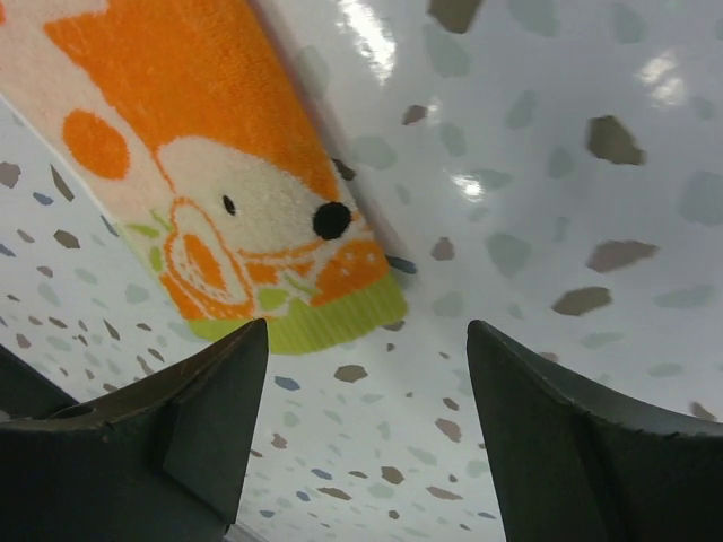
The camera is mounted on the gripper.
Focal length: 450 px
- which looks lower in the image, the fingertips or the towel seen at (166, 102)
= the fingertips
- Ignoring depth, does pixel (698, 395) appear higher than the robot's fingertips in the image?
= no
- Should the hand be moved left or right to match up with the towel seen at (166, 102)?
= left
